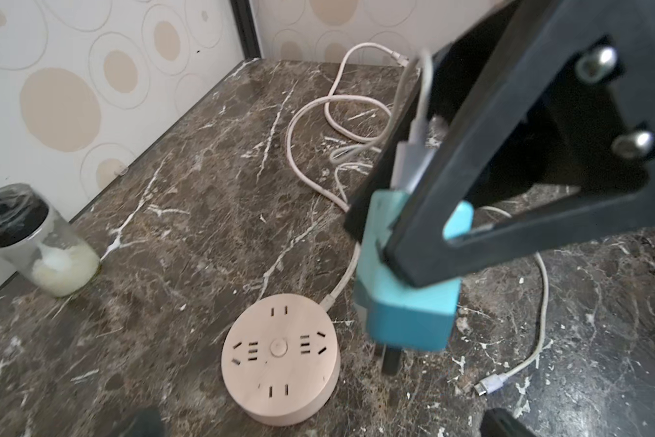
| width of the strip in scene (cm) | 10.2 |
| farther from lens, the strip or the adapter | strip |
